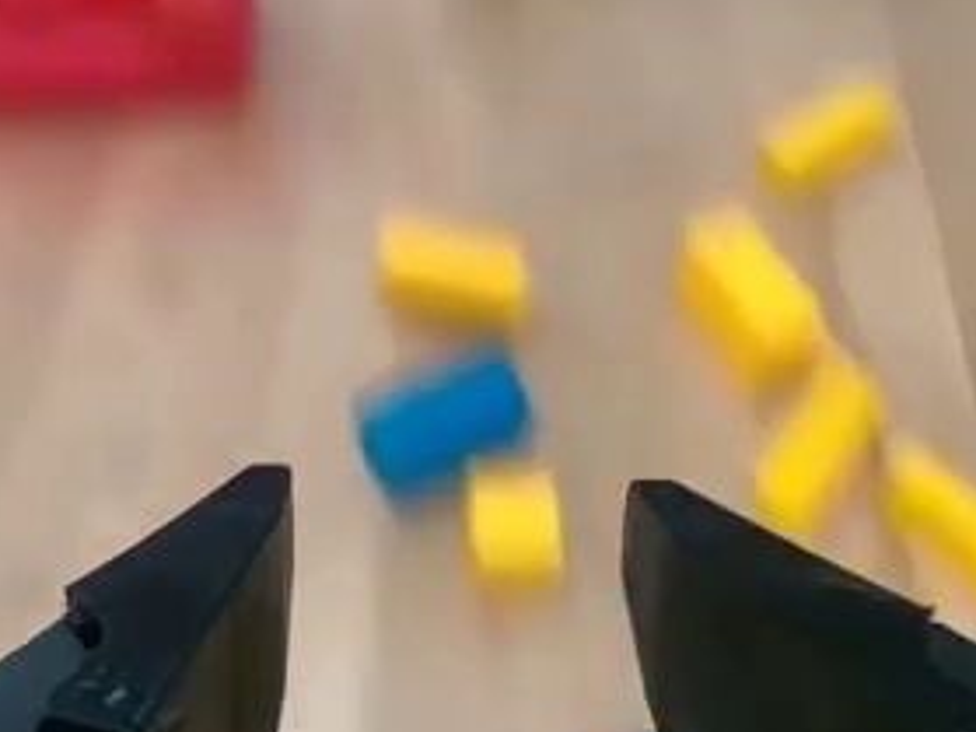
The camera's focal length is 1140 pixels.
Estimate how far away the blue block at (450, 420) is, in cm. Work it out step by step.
Actual span ≈ 6.6 cm
Edges: (365, 460), (524, 387)
Span in pixels = √((524 − 365)² + (460 − 387)²) = 175 px
Depth = focal length × actual span / span in pixels = 1140 × 6.6 / 175 = 43.0 cm
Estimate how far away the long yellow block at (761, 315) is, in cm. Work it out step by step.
Actual span ≈ 7.0 cm
Edges: (690, 230), (802, 365)
Span in pixels = √((802 − 690)² + (365 − 230)²) = 175 px
Depth = focal length × actual span / span in pixels = 1140 × 7.0 / 175 = 45.6 cm
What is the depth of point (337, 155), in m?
0.529
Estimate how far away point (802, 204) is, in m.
0.517
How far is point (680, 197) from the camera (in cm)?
51.9
